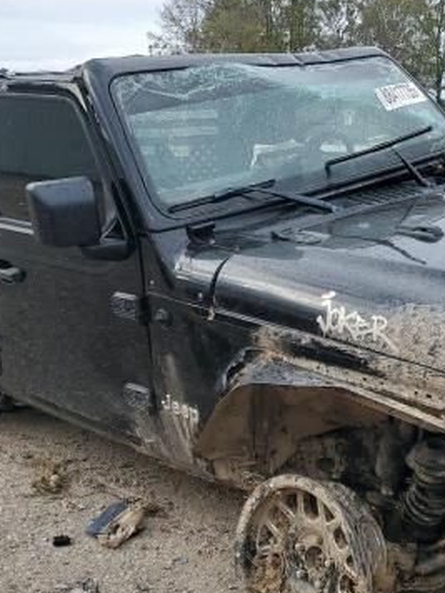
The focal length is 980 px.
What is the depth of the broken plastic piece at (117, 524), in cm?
440.2
